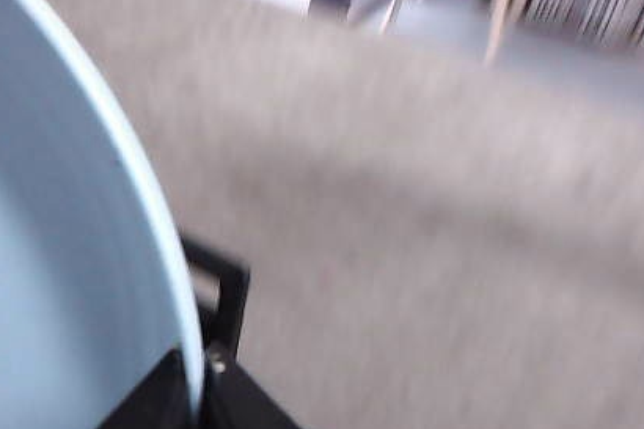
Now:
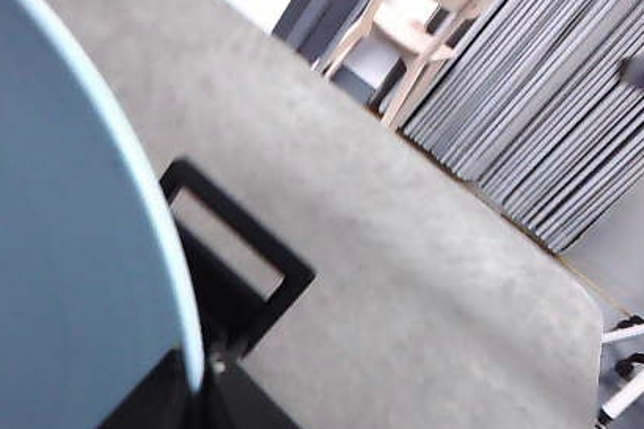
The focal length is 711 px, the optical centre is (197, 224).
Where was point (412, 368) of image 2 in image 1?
[442, 320]
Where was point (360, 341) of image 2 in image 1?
[373, 308]
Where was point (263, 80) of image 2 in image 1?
[257, 52]
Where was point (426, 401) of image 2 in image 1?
[460, 354]
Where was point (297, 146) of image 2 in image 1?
[298, 111]
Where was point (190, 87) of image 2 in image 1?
[170, 90]
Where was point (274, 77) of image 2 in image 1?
[271, 43]
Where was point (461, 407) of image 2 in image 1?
[508, 349]
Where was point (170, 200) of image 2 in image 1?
hidden
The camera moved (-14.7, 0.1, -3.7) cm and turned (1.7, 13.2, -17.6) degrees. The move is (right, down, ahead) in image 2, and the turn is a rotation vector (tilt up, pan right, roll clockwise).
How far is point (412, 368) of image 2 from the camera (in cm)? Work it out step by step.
Match in image 1: (442, 320)
Lens distortion: small
Corrected for the turn = (442, 320) rotated by (-1.7, -13.2, 17.6) degrees = (231, 379)
Shift in x = 231 - 412 = -181 px
Pixels from centre = 231 - 197 = 34 px
Depth = (focal length * move right - pixels from centre * move ahead) / shift = (711 * (-14.7) - 34 * (-3.7)) / (-181) = (-10451.7 - (-125.8)) / (-181) = -10325.9 / (-181) = 57.0 cm
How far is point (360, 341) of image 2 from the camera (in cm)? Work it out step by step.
Match in image 1: (373, 308)
Lens distortion: small
Corrected for the turn = (373, 308) rotated by (-1.7, -13.2, 17.6) degrees = (173, 351)
Shift in x = 173 - 360 = -187 px
Pixels from centre = 173 - 197 = -24 px
Depth = (focal length * move right - pixels from centre * move ahead) / shift = (711 * (-14.7) - (-24) * (-3.7)) / (-187) = (-10451.7 - 88.8) / (-187) = -10540.5 / (-187) = 56.4 cm
